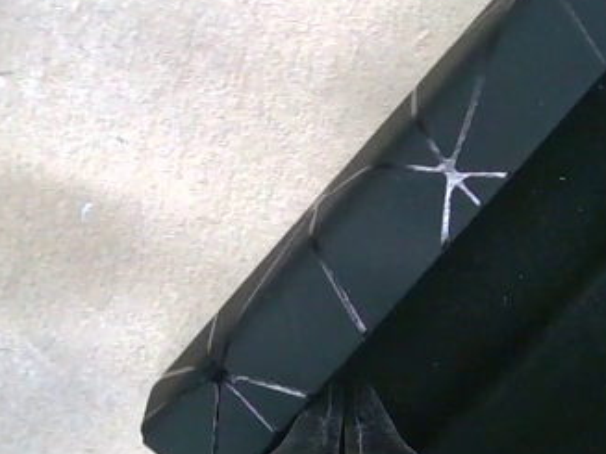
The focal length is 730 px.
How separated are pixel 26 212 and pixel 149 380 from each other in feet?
0.138

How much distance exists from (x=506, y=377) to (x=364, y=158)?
57 mm

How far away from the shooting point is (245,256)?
6.01 inches

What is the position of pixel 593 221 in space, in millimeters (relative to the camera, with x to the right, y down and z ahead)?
(59, -1, 146)

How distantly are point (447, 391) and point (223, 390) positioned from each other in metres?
0.051

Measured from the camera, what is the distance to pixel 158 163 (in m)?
0.149

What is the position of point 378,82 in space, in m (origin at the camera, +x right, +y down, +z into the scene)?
(0.015, -0.028, 0.149)

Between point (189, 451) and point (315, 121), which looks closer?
point (189, 451)

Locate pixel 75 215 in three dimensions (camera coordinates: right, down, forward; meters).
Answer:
(-0.045, -0.002, 0.150)

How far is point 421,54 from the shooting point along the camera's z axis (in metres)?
0.148

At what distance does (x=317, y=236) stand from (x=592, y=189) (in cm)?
6.2

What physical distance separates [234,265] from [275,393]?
37 mm

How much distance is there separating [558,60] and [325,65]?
0.157ft

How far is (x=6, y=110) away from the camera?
14.6 centimetres

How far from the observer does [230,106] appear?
0.148m

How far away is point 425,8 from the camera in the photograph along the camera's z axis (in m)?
0.147

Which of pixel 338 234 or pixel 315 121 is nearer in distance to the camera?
pixel 338 234

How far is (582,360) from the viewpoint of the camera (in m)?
0.148

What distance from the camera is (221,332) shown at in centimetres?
12.7

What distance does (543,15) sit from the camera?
0.117m
